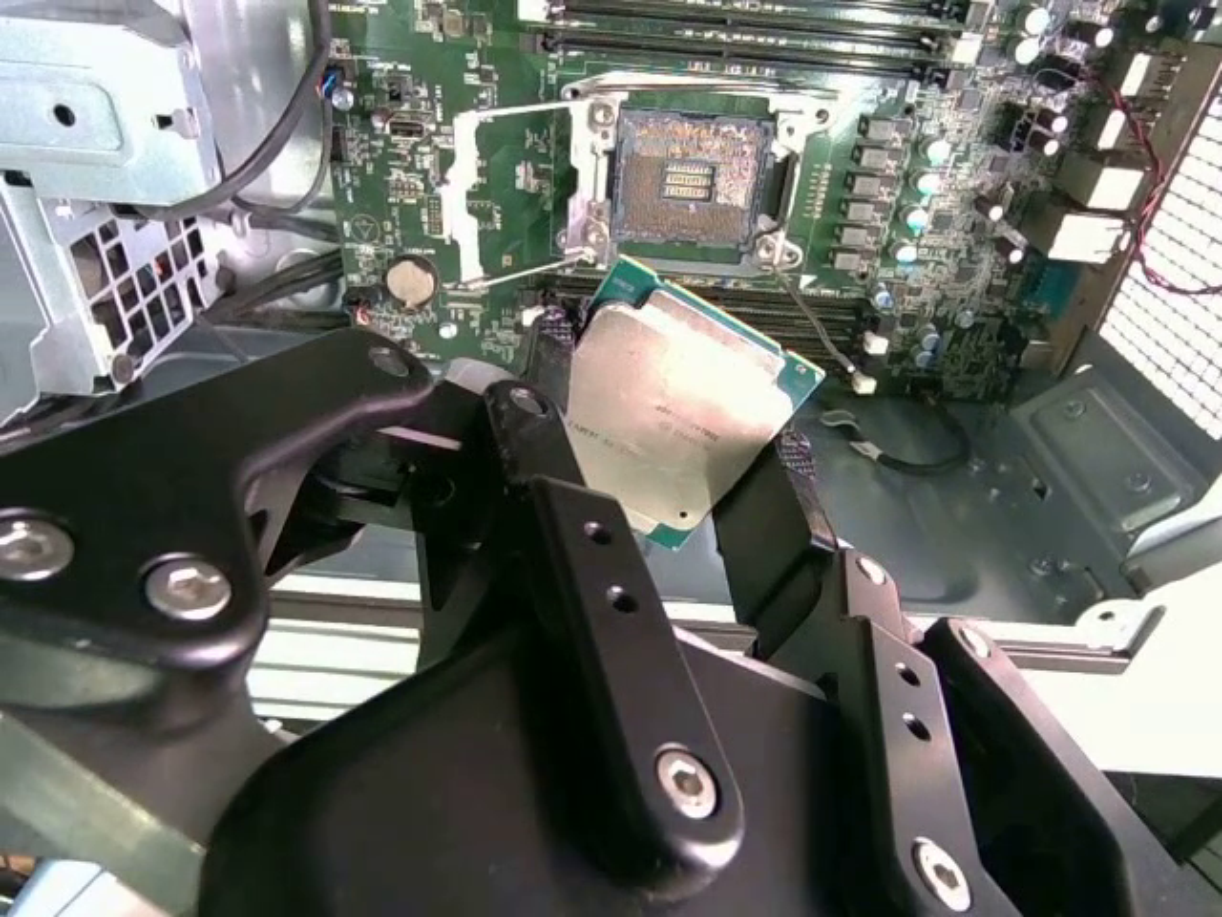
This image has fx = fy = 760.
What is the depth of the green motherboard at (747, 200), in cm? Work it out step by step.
Physical size ≈ 28.9 cm
Opposite edges: (337, 200), (1070, 200)
Size in the image = 1070 - 337 = 733 px
Distance = focal length × physical size / size in the image = 760 × 28.9 / 733 = 30.0 cm
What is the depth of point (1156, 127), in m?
0.264
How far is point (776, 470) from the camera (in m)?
0.141
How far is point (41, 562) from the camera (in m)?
0.061
